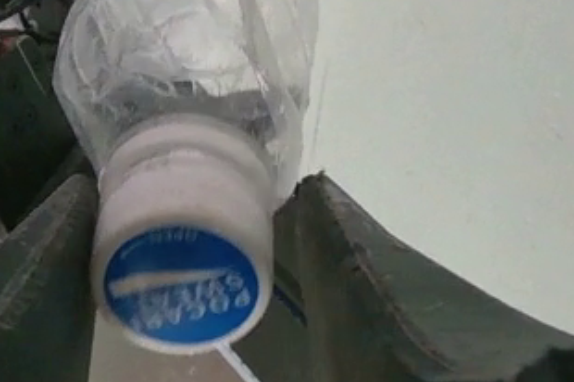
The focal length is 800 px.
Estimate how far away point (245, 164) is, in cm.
13.2
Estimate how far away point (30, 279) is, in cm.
9.6
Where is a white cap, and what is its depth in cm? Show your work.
Position in the image: (182, 247)
Edges: (181, 117), (181, 353)
Size in pixels = 353 - 117 = 236 px
Real size ≈ 3.8 cm
Depth = focal length * real size / size in pixels = 800 * 3.8 / 236 = 12.9 cm
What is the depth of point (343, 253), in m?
0.10
